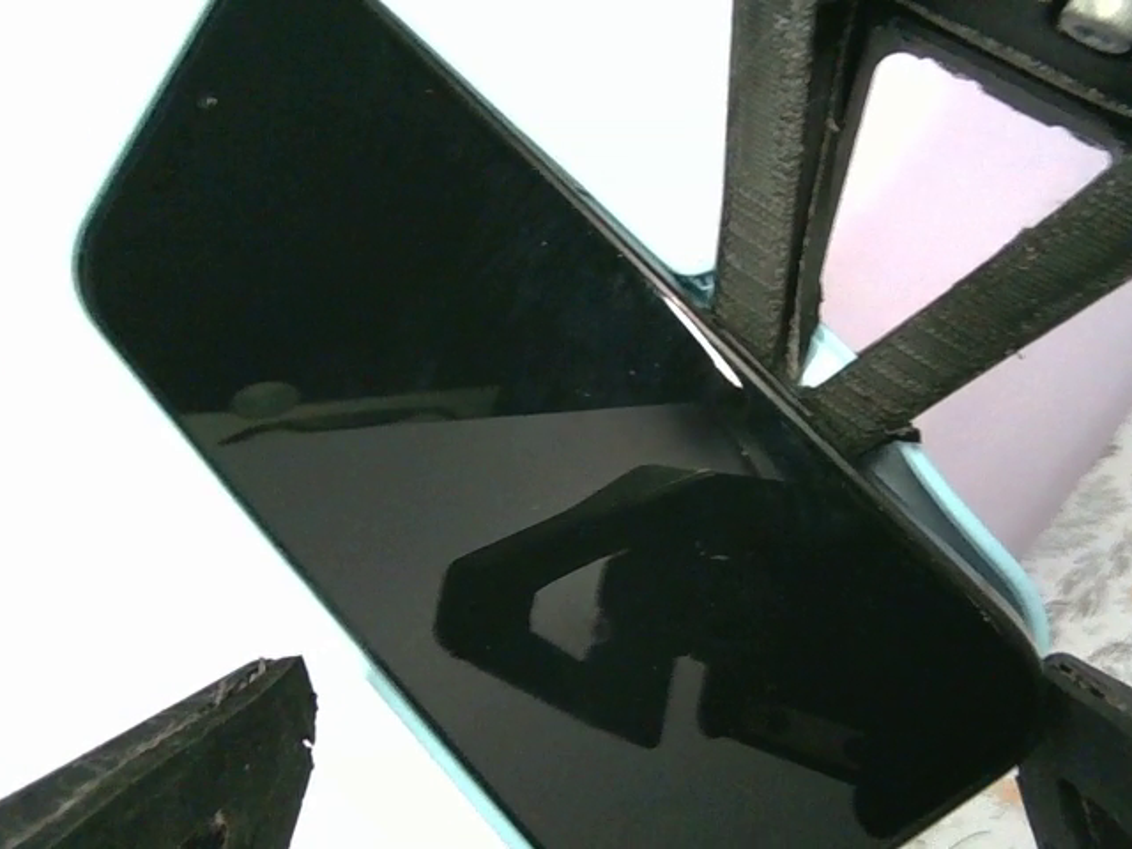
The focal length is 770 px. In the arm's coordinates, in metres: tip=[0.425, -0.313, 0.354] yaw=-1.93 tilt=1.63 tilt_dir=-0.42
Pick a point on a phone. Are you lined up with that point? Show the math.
Phone: at (696, 662)
Where the gripper would land if lowered vertically: (735, 758)
Gap right in the image ≈ 0.004 m
Gap up in the image ≈ 0.006 m
Image right, in the arm's axes = (cos(yaw), sin(yaw)) = (cos(-1.93), sin(-1.93)) = (-0.352, -0.936)
Image up, in the arm's axes = (-sin(yaw), cos(yaw)) = (0.936, -0.352)
Move = gap right × image right + gap up × image up = 0.004 × (-0.352, -0.936) + 0.006 × (0.936, -0.352) = (0.004, -0.006) m
Goal = tip + move = (0.425, -0.313) + (0.004, -0.006) = (0.429, -0.319) m
Length of the move = √(0.004² + (-0.006)²) = 0.007 m
Lined up (within 0.02 m)? 0.007 < 0.02, so yes
